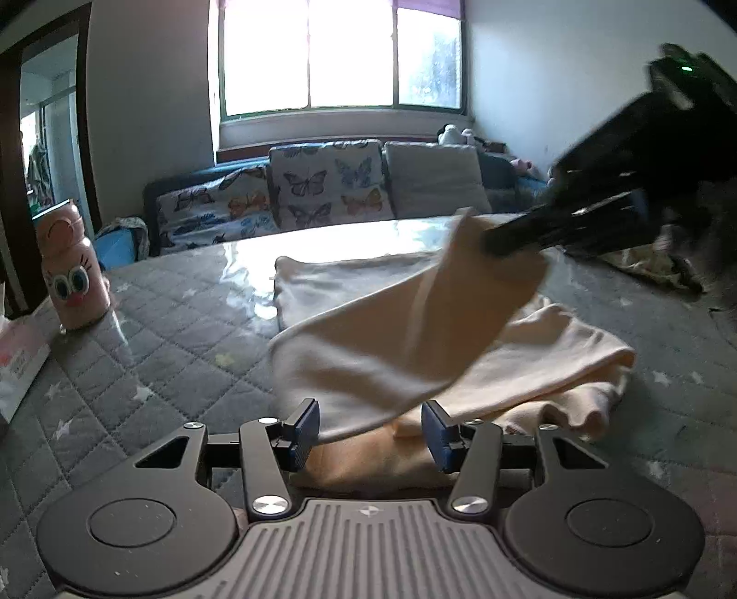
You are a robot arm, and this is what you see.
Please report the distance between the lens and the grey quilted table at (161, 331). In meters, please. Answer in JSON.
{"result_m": 0.311}

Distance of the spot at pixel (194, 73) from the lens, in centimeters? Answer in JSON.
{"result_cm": 131.2}

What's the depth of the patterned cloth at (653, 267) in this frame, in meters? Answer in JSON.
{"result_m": 0.412}

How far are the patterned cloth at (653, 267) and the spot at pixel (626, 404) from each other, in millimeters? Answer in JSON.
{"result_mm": 358}

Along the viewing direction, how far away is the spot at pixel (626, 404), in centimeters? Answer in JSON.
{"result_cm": 21.4}

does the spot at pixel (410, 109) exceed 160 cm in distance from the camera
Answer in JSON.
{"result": true}

